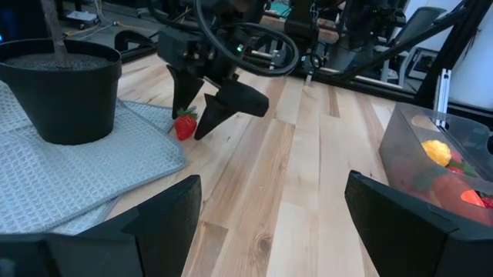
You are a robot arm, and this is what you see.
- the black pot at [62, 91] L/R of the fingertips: left
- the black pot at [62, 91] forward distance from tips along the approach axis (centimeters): 16
